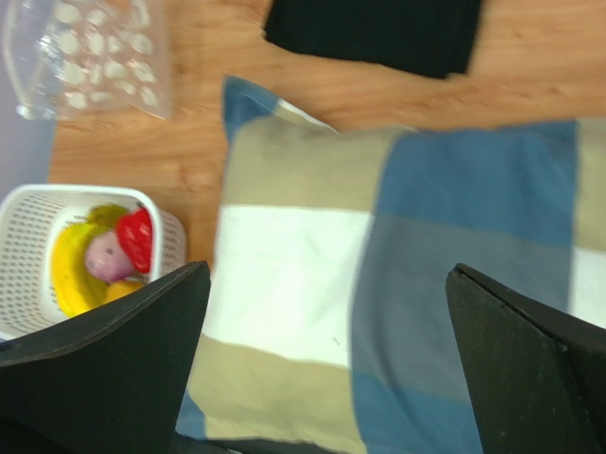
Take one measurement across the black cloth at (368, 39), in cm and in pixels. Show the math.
Actual size ≈ 28.9 cm
Edge pixels: (266, 39), (474, 39)
Apparent size = 474 - 266 = 208 px
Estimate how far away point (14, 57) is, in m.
0.738
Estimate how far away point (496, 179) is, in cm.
33.6
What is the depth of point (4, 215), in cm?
68.0
